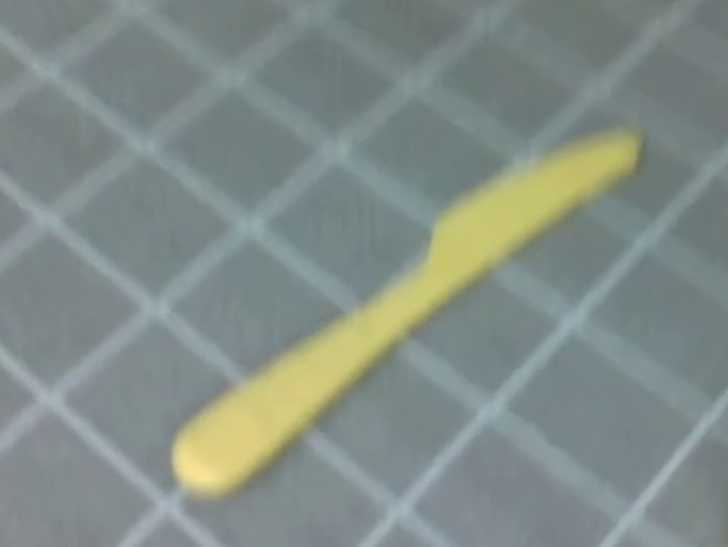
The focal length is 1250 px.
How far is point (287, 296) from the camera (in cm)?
37.7
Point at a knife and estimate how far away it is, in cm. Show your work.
Position in the image: (405, 306)
Endpoints: (177, 481), (612, 130)
Apparent size = √((612 - 177)² + (481 - 130)²) = 559 px
Physical size ≈ 17.8 cm
Depth = focal length × physical size / apparent size = 1250 × 17.8 / 559 = 39.8 cm
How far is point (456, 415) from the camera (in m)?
0.35
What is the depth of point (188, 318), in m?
0.37
